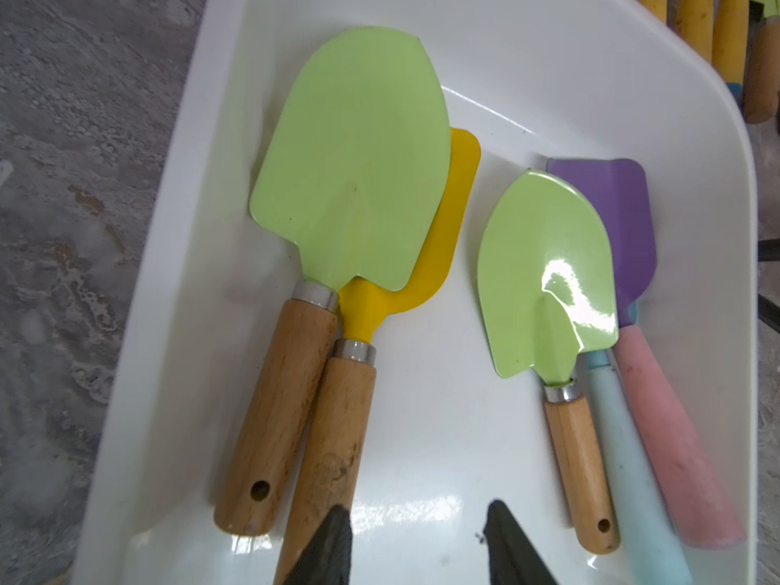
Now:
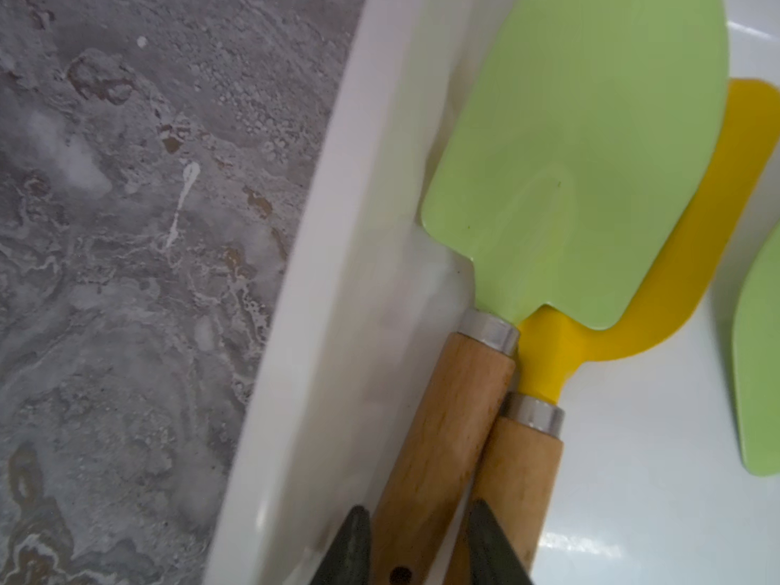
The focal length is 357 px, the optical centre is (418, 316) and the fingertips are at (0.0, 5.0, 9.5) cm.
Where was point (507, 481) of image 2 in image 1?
[336, 399]
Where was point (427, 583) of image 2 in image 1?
[284, 494]
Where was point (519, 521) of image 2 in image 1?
[346, 424]
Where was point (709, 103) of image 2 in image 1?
[435, 142]
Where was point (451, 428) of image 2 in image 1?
[290, 367]
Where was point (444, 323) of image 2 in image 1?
[281, 295]
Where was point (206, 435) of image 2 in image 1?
[44, 425]
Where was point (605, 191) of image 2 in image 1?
[381, 193]
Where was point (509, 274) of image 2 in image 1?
[327, 253]
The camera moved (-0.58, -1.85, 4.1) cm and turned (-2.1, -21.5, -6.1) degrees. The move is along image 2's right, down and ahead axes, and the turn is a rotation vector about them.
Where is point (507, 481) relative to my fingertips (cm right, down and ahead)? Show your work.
Same point in image 1: (336, 399)
Lens distortion: small
Without the rotation = (336, 399) rotated by (2.1, 21.5, 6.1) degrees = (464, 382)
Parallax in y = 382 - 481 = -99 px
Pixels from centre = 382 - 316 = 66 px
Depth = (focal length * move down - pixels from centre * move ahead) / parallax = (357 * (-1.85) - 66 * 4.1) / (-99) = (-660.45 - 270.6) / (-99) = -931.05 / (-99) = 9.4 cm
Right of the camera: about 2.4 cm
Down from the camera: about 4.1 cm
Offset = (right, down, depth) - fingertips = (2.4, 4.1, 9.4) - (0.0, 5.0, 9.5) = (2.4, -0.9, -0.1) cm
Between the fingers? maybe
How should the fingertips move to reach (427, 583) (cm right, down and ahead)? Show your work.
Same point in image 1: (284, 494)
Lens distortion: small
Without the rotation = (284, 494) rotated by (2.1, 21.5, 6.1) degrees = (409, 459)
Parallax in y = 459 - 583 = -124 px
Pixels from centre = 459 - 316 = 143 px
Depth = (focal length * move down - pixels from centre * move ahead) / parallax = (357 * (-1.85) - 143 * 4.1) / (-124) = (-660.45 - 586.3) / (-124) = -1246.75 / (-124) = 10.1 cm
Right of the camera: about 0.3 cm
Down from the camera: about 7.1 cm
Offset = (right, down, depth) - fingertips = (0.3, 7.1, 10.1) - (0.0, 5.0, 9.5) = (0.3, 2.1, 0.6) cm
Between the fingers? no
